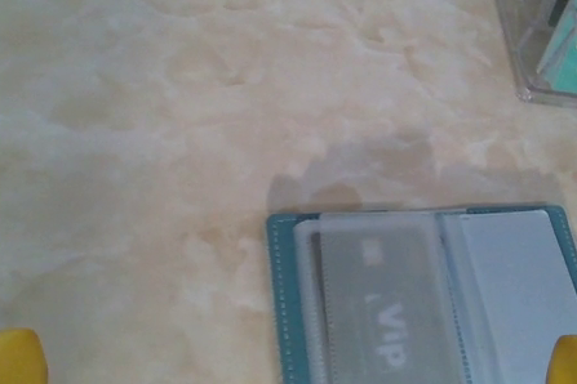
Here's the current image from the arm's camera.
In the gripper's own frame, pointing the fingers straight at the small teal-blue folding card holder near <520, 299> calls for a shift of 10.2 centimeters right and 8.0 centimeters down.
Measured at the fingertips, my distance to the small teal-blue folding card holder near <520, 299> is 17.2 centimeters.
